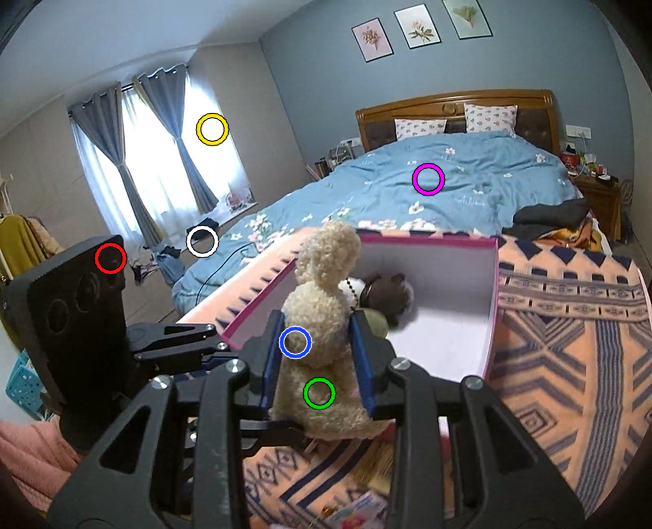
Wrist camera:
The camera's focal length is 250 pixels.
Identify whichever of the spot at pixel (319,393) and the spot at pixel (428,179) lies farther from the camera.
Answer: spot at pixel (428,179)
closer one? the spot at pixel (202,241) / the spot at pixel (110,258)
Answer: spot at pixel (110,258)
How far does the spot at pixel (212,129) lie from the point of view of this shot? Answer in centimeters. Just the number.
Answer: 225.7
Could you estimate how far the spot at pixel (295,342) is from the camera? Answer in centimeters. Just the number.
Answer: 10.7
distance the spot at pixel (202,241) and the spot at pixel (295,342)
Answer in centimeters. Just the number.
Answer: 232.8
